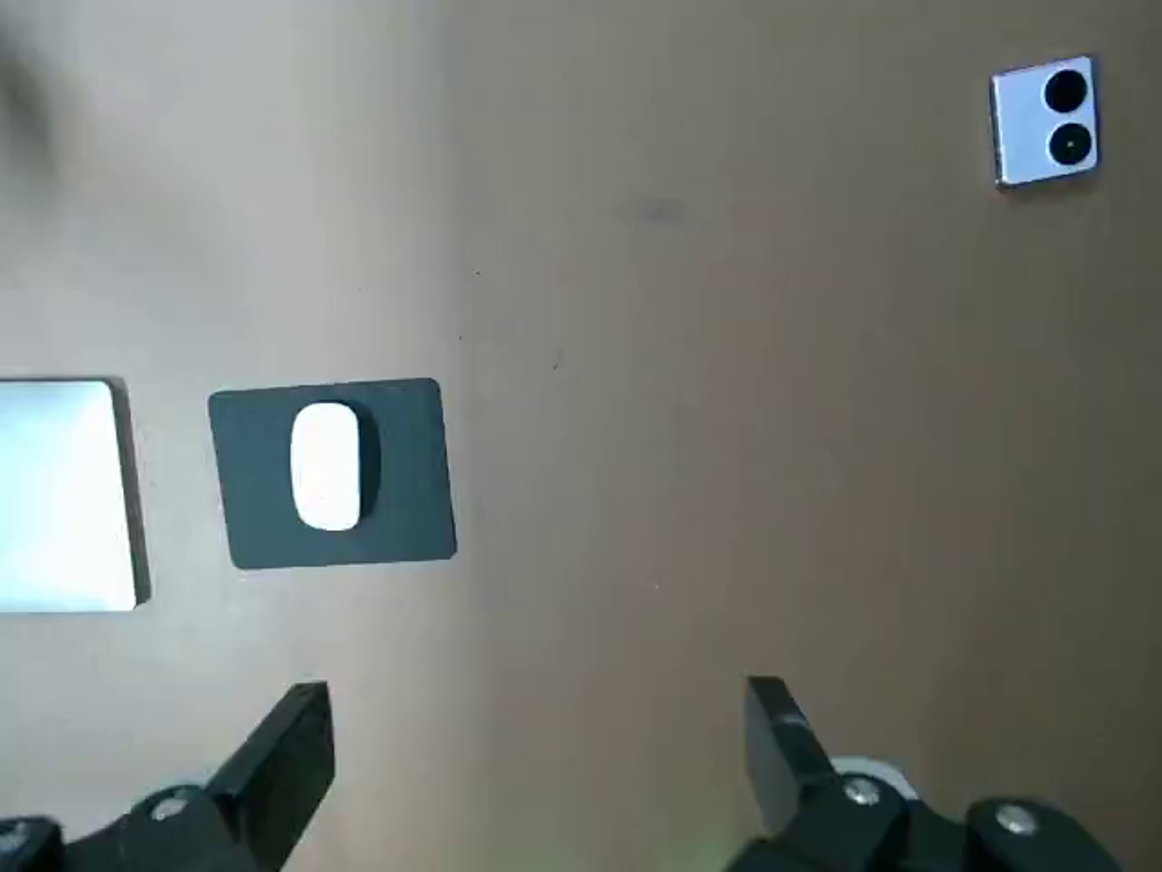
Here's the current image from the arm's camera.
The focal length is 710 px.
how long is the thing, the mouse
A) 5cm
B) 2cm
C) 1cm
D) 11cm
D)

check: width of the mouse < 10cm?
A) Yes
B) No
A)

